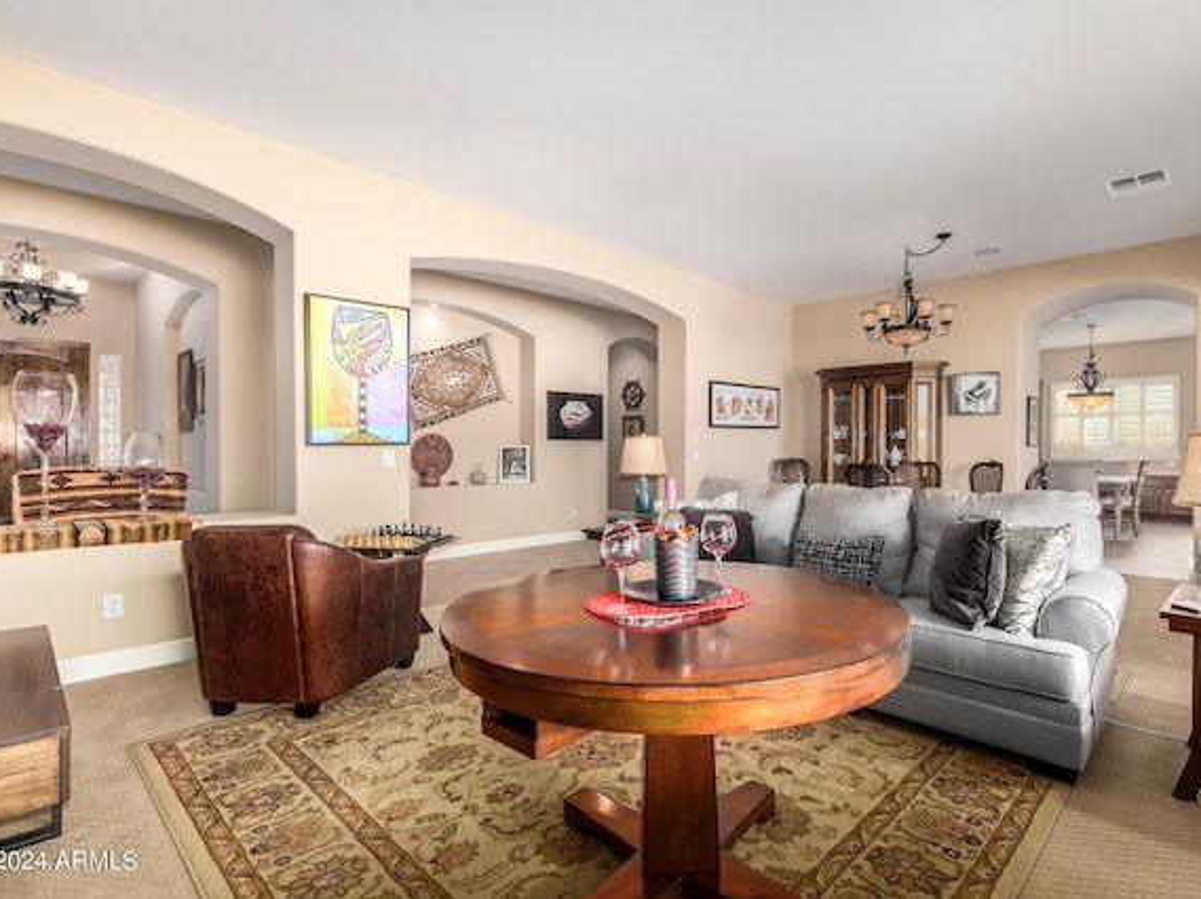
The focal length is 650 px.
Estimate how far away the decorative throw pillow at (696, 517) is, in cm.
335.4
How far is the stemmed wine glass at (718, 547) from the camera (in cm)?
172.0
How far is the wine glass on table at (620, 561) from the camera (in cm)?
160.7
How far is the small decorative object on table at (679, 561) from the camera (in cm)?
159.6
